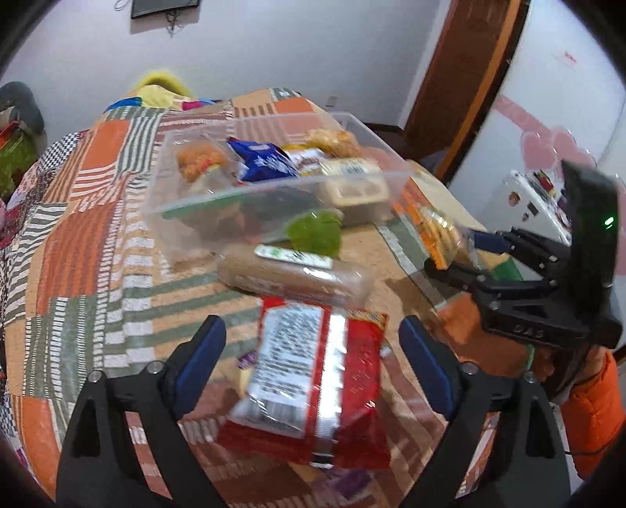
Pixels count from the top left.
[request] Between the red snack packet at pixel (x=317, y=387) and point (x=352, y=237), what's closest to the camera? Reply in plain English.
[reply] The red snack packet at pixel (x=317, y=387) is closest.
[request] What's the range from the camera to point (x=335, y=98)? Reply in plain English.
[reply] 157.6 centimetres.
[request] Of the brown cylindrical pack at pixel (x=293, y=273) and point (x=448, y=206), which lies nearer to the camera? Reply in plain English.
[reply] That would be the brown cylindrical pack at pixel (x=293, y=273).
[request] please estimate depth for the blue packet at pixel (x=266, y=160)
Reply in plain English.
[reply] About 21.3 centimetres from the camera.
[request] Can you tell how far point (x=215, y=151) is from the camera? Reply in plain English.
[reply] It's roughly 21.8 centimetres from the lens.
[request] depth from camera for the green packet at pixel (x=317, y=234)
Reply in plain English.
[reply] It's 19.9 centimetres away.
